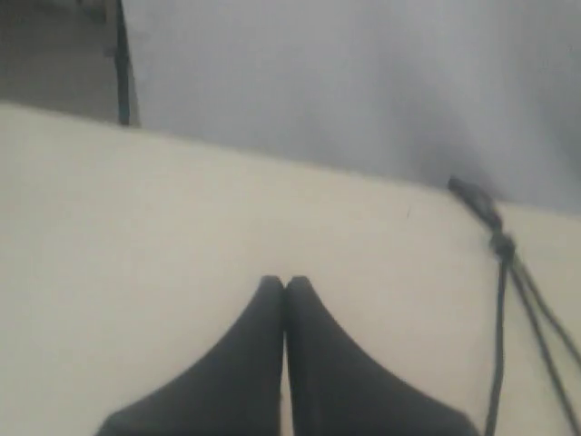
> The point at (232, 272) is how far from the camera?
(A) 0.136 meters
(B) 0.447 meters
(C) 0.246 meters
(B) 0.447 meters
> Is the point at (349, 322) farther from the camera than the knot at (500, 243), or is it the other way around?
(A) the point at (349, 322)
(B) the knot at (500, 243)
(B) the knot at (500, 243)
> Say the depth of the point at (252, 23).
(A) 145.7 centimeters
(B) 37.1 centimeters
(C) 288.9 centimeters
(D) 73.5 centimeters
(D) 73.5 centimeters
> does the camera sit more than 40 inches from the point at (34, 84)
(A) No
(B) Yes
(B) Yes
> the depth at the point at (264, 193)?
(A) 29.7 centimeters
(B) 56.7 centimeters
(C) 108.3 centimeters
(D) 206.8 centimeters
(B) 56.7 centimeters
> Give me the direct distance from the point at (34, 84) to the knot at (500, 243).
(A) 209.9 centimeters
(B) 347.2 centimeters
(A) 209.9 centimeters
